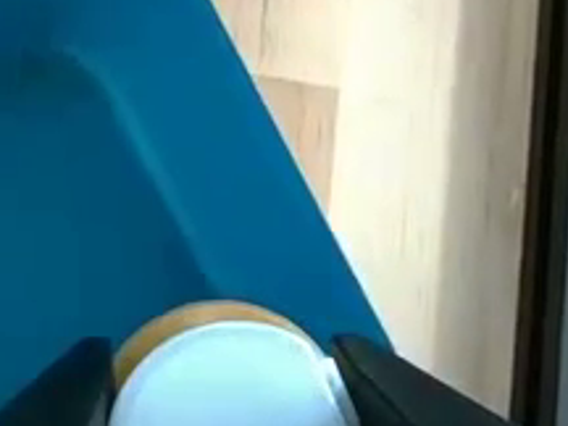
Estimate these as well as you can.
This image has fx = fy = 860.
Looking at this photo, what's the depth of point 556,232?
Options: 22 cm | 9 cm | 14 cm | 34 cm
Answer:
22 cm
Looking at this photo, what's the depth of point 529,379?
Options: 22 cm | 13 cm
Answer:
22 cm
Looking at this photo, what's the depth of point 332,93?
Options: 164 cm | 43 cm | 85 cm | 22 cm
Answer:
22 cm
